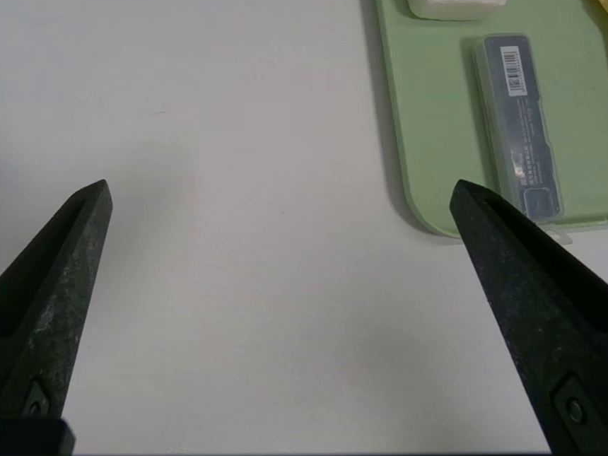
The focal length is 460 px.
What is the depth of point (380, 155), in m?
0.295
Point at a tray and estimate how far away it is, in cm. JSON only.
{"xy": [553, 13], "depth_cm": 32.5}
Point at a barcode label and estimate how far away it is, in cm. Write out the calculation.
Pixel: (516, 85)
Edges: (509, 46), (518, 96)
Span in pixels = sqrt((518 - 509)^2 + (96 - 46)^2) = 51 px
Real span ≈ 3.5 cm
Depth = focal length * real span / span in pixels = 460 * 3.5 / 51 = 31.6 cm
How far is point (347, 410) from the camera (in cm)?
27.0
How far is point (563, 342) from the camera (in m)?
0.079
